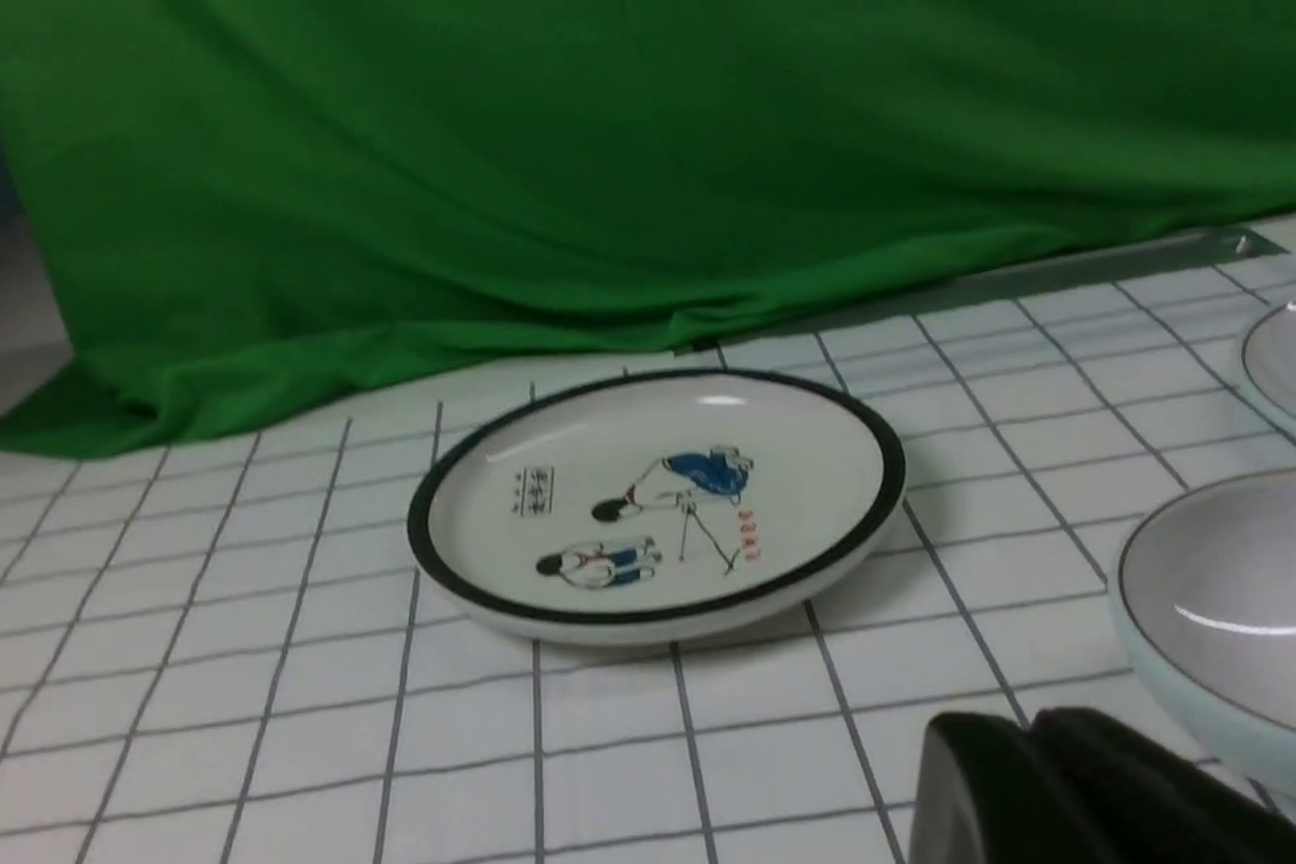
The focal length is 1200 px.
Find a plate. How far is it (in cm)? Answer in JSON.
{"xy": [671, 498], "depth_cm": 47.4}
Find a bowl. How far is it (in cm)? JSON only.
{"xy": [1253, 589], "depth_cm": 37.3}
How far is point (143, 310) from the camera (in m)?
0.658
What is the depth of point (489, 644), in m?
0.425
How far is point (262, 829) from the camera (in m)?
0.365
